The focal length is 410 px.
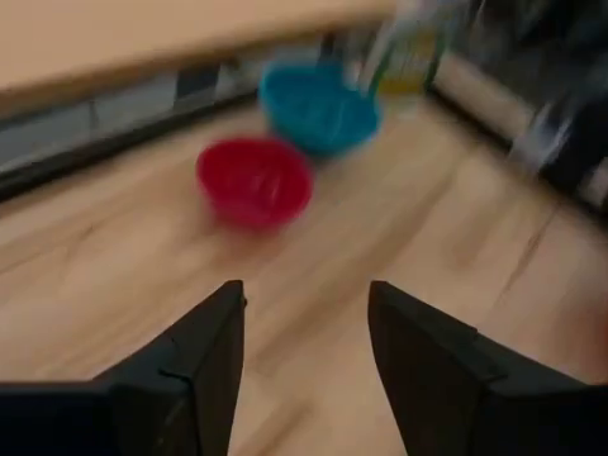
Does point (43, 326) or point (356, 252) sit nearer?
point (43, 326)

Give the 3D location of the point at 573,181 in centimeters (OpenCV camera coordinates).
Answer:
(40.0, -6.9, 63.4)

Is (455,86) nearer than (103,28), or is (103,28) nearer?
(103,28)

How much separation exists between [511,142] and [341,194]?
1.135 ft

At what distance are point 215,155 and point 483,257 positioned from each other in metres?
0.345

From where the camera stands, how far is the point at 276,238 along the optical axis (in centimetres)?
43.5

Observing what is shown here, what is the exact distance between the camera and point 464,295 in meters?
0.470

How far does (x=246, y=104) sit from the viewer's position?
0.554 metres

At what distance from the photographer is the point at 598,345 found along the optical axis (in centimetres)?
49.0

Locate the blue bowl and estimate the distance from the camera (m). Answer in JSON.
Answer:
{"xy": [321, 108], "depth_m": 0.551}

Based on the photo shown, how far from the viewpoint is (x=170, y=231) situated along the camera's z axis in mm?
398

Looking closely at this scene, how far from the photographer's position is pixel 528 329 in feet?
1.543

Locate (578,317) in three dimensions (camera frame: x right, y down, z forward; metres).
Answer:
(0.327, 0.107, 0.507)

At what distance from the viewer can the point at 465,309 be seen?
0.459m

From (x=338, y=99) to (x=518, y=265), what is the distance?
12.31 inches

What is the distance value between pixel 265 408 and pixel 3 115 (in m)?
0.392

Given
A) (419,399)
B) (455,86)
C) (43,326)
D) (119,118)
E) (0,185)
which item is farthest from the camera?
(455,86)

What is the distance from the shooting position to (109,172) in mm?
416
